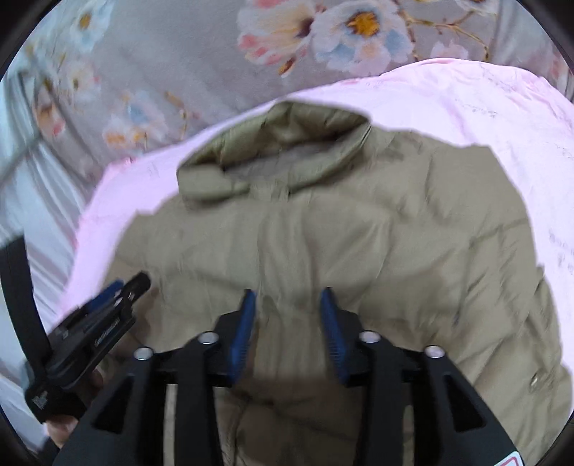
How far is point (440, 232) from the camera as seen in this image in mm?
129

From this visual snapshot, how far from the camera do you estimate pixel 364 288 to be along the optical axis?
12.9 centimetres

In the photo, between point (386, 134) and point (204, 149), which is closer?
point (386, 134)

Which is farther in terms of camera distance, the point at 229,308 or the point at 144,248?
the point at 144,248

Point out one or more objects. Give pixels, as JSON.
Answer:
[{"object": "pink bedcover", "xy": [484, 107]}]

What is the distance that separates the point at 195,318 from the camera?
0.16 metres

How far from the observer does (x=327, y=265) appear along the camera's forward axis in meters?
0.15

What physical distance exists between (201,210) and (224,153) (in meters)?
0.09

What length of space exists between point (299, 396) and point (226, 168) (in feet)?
0.99

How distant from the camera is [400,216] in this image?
151mm

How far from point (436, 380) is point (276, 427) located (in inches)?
3.34

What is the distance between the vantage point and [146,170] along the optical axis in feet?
1.59

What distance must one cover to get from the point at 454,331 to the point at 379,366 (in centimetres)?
6.6

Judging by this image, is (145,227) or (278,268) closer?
(278,268)

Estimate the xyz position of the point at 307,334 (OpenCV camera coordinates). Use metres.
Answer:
(0.011, 0.056, 0.125)

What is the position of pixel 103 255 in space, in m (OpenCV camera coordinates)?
(-0.430, 0.034, 0.382)

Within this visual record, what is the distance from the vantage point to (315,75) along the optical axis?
0.39 meters

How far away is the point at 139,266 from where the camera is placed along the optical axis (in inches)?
9.63
